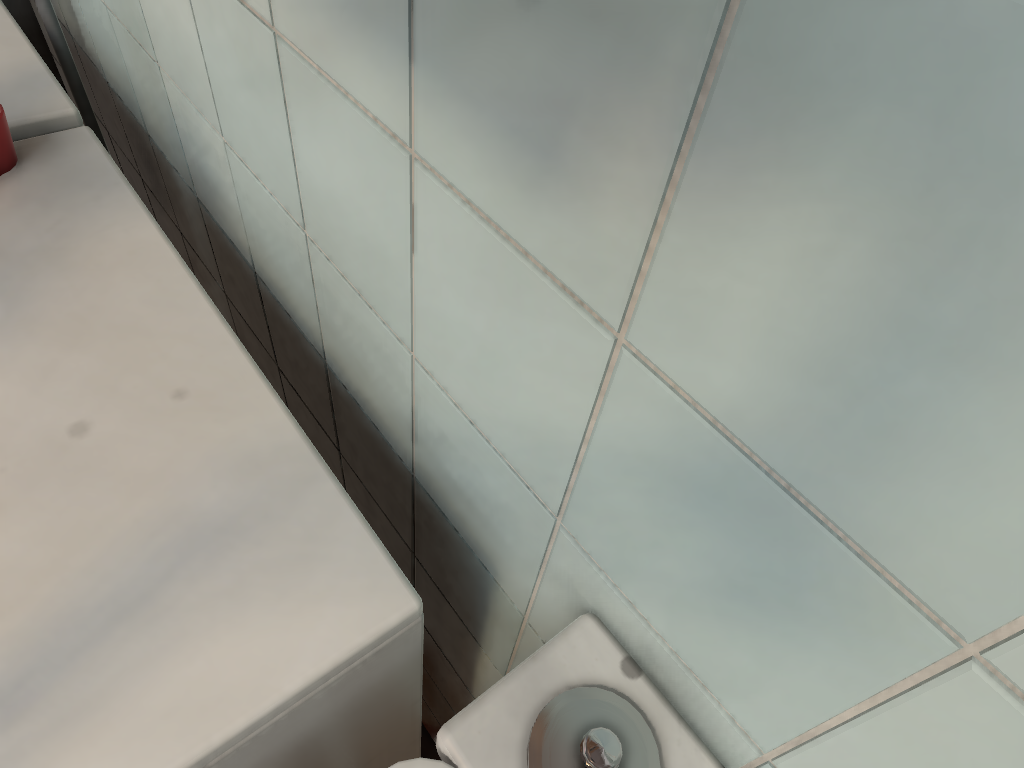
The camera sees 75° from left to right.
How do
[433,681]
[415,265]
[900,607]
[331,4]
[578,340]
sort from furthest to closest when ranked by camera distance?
[433,681]
[415,265]
[331,4]
[578,340]
[900,607]

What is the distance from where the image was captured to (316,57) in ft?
1.210

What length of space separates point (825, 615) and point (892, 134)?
166 mm

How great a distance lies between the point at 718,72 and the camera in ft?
0.593

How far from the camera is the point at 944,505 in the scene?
18.3 cm

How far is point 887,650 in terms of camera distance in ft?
0.730

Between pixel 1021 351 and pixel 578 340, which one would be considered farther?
pixel 578 340

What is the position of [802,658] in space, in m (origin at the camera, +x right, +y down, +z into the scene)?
(0.113, 0.106, 0.259)

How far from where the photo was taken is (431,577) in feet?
2.157

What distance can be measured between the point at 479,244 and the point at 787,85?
0.172 metres

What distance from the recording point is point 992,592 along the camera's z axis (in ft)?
0.598

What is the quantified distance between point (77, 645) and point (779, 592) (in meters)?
0.354

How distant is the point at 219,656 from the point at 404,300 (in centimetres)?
22.6

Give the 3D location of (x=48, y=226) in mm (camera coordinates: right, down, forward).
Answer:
(-389, -132, 560)

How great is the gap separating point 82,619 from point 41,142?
19.46 inches

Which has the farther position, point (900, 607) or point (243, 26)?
point (243, 26)

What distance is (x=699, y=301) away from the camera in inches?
8.71

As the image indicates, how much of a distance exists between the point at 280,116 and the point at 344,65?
12.5 centimetres

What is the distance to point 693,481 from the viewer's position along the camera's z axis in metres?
0.265

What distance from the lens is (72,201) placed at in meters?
0.584

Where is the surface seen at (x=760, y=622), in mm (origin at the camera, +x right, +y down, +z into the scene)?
(100, 96, 270)

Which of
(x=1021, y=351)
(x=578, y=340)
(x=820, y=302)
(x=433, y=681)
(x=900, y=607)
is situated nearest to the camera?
(x=1021, y=351)

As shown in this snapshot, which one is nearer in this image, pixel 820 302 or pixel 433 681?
pixel 820 302
